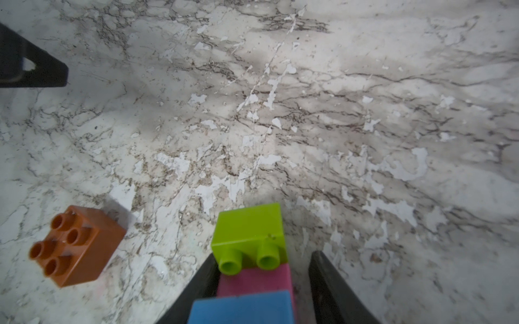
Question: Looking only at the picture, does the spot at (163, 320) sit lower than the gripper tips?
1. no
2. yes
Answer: 2

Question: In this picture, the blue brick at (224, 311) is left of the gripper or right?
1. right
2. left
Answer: 2

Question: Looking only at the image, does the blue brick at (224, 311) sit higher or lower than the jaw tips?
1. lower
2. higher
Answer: 1

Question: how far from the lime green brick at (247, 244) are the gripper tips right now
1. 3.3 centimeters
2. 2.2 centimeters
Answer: 2

